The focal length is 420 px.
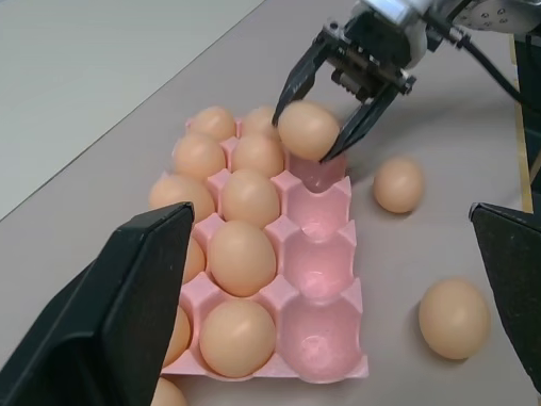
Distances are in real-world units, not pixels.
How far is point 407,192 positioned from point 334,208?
0.183 ft

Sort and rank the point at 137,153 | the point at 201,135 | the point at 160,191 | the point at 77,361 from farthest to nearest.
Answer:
the point at 137,153 → the point at 201,135 → the point at 160,191 → the point at 77,361

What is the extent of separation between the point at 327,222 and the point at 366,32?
0.451 ft

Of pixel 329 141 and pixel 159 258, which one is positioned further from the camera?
pixel 329 141

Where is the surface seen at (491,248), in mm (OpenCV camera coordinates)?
(50, 10, 92)

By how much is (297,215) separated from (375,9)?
14.9cm

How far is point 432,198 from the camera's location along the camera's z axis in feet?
1.085

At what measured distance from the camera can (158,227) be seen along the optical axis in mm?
82

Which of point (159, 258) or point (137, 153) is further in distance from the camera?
point (137, 153)

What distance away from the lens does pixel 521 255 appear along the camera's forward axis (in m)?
0.080

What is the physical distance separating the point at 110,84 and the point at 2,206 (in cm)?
19.7

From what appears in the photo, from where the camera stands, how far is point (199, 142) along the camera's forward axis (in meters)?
0.313

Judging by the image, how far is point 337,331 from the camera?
0.234m

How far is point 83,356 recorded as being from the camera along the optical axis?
0.203ft

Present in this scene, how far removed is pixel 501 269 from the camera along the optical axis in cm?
8.8

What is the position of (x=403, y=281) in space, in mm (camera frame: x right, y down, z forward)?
(87, 52, 273)

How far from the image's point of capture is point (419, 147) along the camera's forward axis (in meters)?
0.379

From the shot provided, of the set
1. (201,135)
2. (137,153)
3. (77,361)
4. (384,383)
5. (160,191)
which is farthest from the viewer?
(137,153)

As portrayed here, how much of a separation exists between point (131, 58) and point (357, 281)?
0.423 meters

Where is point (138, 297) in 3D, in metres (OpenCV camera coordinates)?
(-0.022, 0.016, 0.072)

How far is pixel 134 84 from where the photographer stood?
1.537ft

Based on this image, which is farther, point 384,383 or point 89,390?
point 384,383

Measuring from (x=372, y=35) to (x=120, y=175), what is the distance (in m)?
0.227
